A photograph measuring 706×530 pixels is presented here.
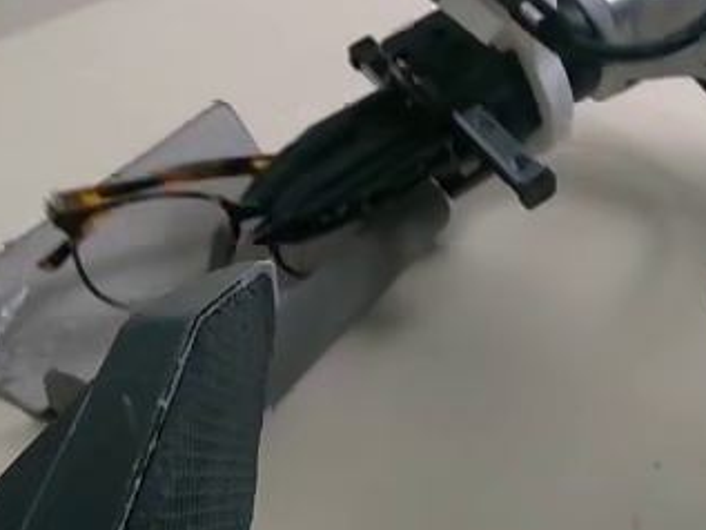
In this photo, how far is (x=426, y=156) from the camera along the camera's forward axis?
11.46 inches

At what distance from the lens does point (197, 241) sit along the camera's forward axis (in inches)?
13.07

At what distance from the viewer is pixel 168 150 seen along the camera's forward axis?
36.9 cm

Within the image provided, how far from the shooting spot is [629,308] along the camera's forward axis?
0.317 meters

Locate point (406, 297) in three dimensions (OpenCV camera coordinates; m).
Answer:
(0.020, 0.012, 0.330)

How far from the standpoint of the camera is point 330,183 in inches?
11.59

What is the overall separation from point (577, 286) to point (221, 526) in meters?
0.266

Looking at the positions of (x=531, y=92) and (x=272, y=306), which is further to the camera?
(x=531, y=92)

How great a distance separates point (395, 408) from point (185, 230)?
0.106 m

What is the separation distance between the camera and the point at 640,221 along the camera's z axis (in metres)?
0.357

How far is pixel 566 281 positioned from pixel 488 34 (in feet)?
0.339

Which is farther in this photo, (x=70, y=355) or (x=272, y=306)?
(x=70, y=355)

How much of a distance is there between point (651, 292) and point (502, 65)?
105mm

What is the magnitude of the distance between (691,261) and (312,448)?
165mm

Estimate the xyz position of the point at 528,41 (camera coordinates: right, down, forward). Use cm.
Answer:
(5.7, -7.2, 27.7)

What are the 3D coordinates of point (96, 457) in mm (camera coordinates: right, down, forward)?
(-19, 14, 67)

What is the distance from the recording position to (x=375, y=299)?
0.329 meters

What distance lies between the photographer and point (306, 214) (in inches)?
11.60

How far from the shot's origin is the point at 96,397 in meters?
0.072
